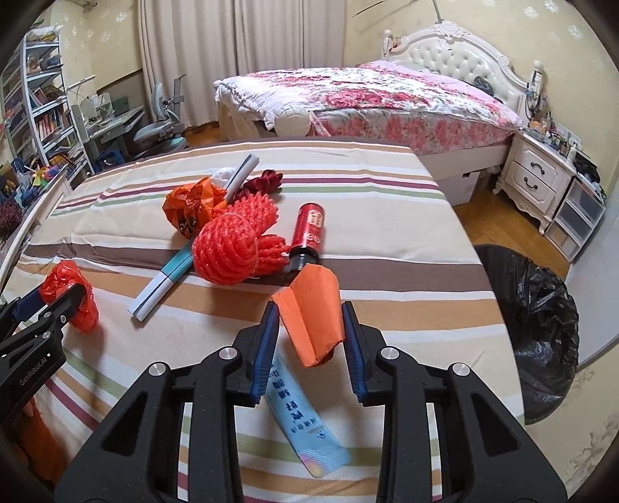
(1) what depth is the blue sachet seen at (302,422) at
Solution: Approx. 0.102 m.
(2) How far does the camera sit from pixel (503,352)?
Solution: Approx. 0.119 m.
(3) Is pixel (499,151) less than 0.6 m out from the lens? Write 1 for yes and 0 for no.
Solution: 0
(4) How far does the camera sit from pixel (455,150)?
Solution: Approx. 0.912 m.
(5) I need the actual distance from pixel (254,129) to the blue sachet seen at (302,422), not the on-screen one.
Solution: Approx. 0.925 m.
(6) Would pixel (411,211) be farther from the viewpoint than pixel (502,242)? Write 1 for yes and 0 for no.
Solution: 0
(7) Camera distance of pixel (481,108)?
Solution: Approx. 0.881 m.
